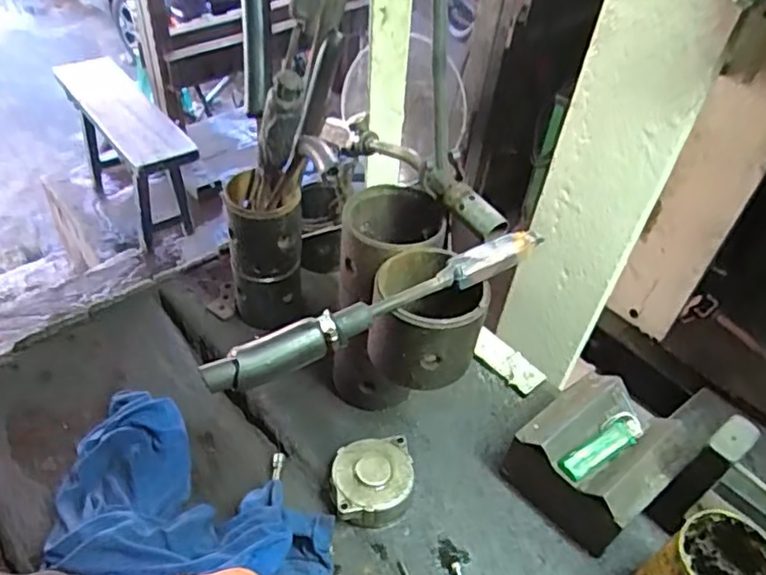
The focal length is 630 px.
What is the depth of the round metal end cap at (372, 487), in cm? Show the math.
Edges: (371, 438), (371, 528)
Actual span ≈ 8.8 cm
Apparent span = 528 - 438 = 90 px
Distance from the camera = focal length * actual span / apparent span = 630 * 8.8 / 90 = 61.6 cm
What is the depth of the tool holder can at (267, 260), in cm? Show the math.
Edges: (252, 169), (271, 331)
Actual span ≈ 18.5 cm
Apparent span = sqrt((271 - 252)^2 + (331 - 169)^2) = 163 px
Distance from the camera = focal length * actual span / apparent span = 630 * 18.5 / 163 = 71.5 cm
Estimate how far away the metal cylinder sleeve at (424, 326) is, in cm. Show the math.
Edges: (431, 247), (430, 391)
Actual span ≈ 11.7 cm
Apparent span = sqrt((431 - 430)^2 + (391 - 247)^2) = 144 px
Distance from the camera = focal length * actual span / apparent span = 630 * 11.7 / 144 = 51.2 cm
